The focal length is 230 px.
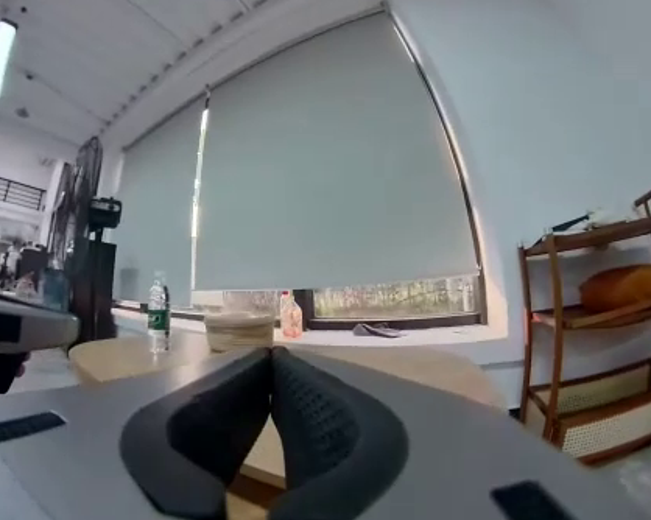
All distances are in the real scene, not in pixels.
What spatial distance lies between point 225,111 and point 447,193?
2.048 metres

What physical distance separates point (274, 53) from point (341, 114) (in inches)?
46.81

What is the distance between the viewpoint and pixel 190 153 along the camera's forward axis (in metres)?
1.959

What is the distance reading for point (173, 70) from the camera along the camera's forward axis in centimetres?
181.3

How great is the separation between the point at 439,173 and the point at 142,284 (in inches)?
109.35

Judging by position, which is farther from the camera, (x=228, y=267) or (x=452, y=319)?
(x=228, y=267)

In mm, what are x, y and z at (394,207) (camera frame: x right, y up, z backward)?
(395, 283, -1320)

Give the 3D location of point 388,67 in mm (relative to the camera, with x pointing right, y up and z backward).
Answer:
(525, 1336, -1385)

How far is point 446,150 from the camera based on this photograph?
1.248 metres

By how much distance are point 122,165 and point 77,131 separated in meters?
1.218

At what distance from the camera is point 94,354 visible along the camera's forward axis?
460 millimetres

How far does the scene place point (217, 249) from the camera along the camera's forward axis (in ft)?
5.541

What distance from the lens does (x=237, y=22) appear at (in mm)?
1539

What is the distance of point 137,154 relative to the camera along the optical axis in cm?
240.2

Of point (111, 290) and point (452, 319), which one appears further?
point (111, 290)

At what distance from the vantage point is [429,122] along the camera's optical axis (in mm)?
1285

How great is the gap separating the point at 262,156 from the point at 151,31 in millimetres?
2039

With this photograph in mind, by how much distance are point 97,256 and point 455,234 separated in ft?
6.566

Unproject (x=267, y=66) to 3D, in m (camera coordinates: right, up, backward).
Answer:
(-0.474, 1.850, -1.757)

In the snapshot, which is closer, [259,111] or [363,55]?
[363,55]

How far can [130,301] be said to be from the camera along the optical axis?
210.7 cm
